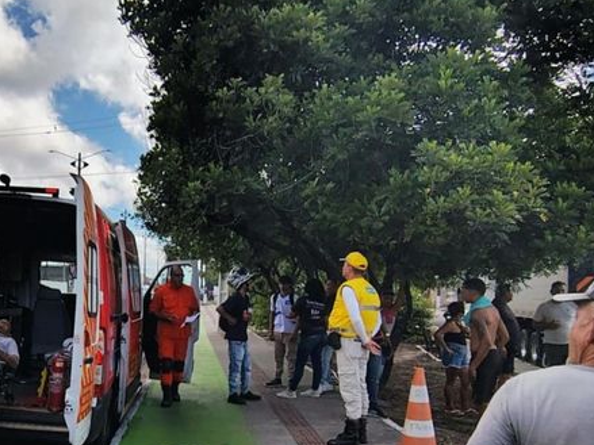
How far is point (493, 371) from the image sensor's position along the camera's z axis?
8.96 metres

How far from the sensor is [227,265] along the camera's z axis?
17447mm

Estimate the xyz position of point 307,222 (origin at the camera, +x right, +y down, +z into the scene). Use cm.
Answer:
(13, 0, 847)

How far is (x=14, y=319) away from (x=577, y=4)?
808 cm

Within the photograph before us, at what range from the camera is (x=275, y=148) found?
25.9 ft

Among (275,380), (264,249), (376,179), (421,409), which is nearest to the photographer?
(421,409)

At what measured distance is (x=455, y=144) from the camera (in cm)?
724

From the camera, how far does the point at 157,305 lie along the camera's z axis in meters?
8.75

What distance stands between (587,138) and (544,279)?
11443 mm

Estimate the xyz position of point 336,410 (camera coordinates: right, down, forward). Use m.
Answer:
(0.51, 2.47, 9.06)

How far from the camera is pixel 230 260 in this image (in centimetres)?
1564

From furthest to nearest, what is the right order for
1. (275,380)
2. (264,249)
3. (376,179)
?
(264,249) → (275,380) → (376,179)

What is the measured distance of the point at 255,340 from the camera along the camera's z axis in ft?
68.2

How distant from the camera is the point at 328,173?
25.1 ft

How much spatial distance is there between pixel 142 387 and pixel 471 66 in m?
6.92

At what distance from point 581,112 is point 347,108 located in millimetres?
3805

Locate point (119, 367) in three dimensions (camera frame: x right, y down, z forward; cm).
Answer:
(-186, 152, 711)

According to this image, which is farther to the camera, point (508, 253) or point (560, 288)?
point (560, 288)

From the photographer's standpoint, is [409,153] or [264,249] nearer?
[409,153]

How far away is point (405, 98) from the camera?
7154 millimetres

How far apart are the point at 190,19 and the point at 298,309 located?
14.1 ft

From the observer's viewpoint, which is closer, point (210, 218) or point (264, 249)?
point (210, 218)

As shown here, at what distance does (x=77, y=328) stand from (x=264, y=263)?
10.0 m
